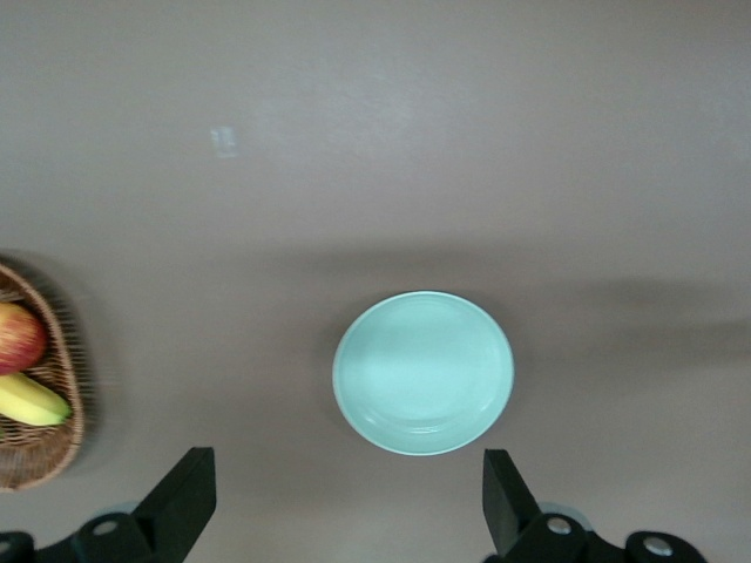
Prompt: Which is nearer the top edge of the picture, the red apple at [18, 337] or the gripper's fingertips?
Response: The red apple at [18, 337]

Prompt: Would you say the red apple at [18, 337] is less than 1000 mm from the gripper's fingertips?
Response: Yes

